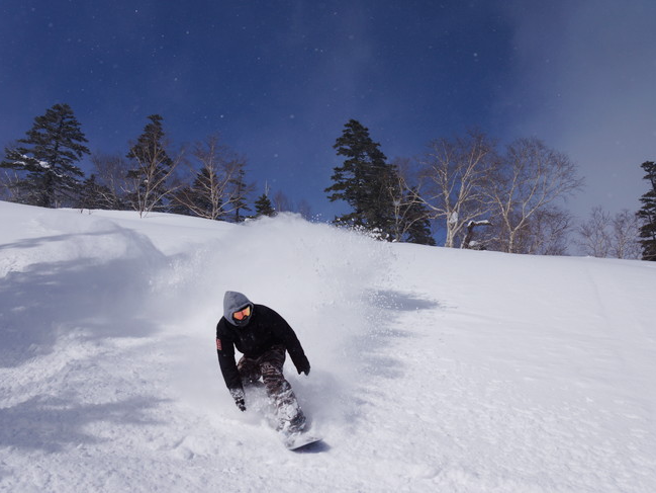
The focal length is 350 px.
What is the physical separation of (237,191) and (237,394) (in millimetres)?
28571

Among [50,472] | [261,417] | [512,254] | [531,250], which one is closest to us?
[50,472]

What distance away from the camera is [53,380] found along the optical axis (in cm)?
338

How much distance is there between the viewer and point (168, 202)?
32.0m

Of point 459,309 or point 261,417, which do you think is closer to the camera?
point 261,417

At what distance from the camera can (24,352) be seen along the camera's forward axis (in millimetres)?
3780

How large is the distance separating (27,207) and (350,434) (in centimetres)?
992

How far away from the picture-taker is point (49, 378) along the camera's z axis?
3411 mm

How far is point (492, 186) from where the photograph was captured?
25351 mm

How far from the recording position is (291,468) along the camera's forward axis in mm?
2520

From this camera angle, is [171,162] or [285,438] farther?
[171,162]

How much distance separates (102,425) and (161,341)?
5.94ft

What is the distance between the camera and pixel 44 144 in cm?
2763

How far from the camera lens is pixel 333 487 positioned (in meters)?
2.35

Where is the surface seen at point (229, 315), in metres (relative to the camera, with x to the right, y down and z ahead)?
(-0.92, 0.65, 3.34)

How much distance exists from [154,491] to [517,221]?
100 feet

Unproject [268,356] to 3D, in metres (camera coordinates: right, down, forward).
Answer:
(-0.58, 1.07, 3.43)

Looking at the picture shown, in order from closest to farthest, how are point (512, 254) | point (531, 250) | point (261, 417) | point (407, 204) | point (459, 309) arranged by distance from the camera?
point (261, 417) < point (459, 309) < point (512, 254) < point (407, 204) < point (531, 250)

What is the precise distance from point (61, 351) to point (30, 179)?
99.2ft

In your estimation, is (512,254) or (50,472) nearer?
(50,472)

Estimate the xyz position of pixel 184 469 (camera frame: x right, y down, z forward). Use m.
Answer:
(-0.98, 1.53, 2.44)

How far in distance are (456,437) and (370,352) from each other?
180 cm

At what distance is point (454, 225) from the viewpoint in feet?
81.1
